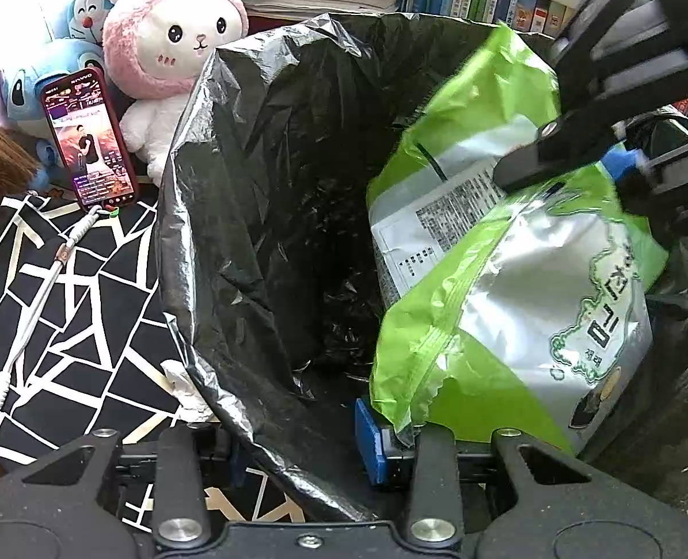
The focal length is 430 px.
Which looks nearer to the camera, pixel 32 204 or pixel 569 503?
pixel 569 503

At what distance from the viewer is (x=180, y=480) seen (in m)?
0.070

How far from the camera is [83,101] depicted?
1.208 feet

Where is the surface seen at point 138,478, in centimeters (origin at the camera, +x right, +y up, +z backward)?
(-4.7, -4.5, -8.4)

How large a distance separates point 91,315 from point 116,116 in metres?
0.212

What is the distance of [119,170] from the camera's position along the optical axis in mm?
419

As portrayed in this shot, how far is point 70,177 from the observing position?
41.1 cm

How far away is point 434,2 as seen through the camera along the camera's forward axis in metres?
0.407

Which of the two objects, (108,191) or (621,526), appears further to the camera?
(108,191)

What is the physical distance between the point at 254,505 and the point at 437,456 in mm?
254

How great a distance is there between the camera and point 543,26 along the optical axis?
39.2 centimetres

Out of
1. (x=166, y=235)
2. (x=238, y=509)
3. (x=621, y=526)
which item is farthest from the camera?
(x=238, y=509)

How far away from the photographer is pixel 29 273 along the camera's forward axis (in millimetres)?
366

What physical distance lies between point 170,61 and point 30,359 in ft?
1.075

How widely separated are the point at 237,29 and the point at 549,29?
0.351 m

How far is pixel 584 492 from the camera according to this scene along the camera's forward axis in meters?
0.064

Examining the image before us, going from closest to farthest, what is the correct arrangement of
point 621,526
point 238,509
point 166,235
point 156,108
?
point 621,526 < point 166,235 < point 238,509 < point 156,108

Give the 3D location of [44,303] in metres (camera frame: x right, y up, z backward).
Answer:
(-0.302, -0.020, -0.363)

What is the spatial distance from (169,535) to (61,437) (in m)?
0.336

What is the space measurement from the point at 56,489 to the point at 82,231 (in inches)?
16.71

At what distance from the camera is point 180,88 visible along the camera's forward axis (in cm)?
40.5

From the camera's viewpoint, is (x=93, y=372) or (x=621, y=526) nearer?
(x=621, y=526)

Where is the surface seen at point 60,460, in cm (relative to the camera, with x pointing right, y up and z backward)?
(-6.0, -3.8, -7.1)
